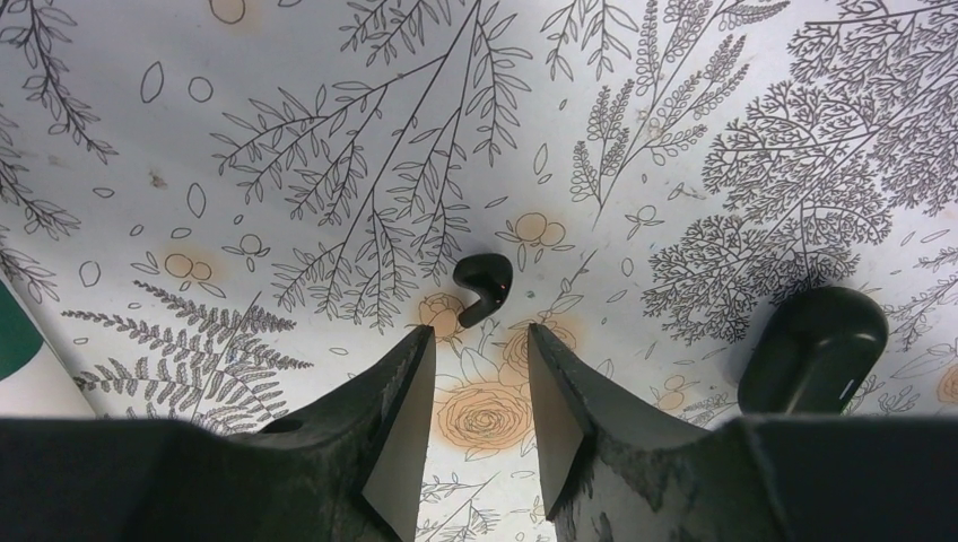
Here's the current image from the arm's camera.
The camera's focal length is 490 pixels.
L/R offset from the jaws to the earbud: right: 0.001 metres
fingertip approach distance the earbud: 0.015 metres
